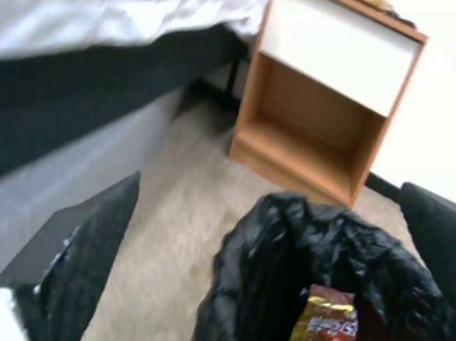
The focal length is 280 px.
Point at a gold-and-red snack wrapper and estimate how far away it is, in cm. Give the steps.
Position in the image: (325, 328)
Edges: (296, 322), (354, 338)
Apparent span = sqrt((354 - 296)**2 + (338 - 322)**2) = 60 px
Real span ~ 7.0 cm
Distance = focal length * real span / apparent span = 280 * 7.0 / 60 = 32.7 cm
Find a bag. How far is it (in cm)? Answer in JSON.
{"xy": [291, 245], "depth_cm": 29.4}
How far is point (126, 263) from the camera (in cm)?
52.4
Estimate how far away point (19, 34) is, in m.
0.214
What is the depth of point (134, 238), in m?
0.569
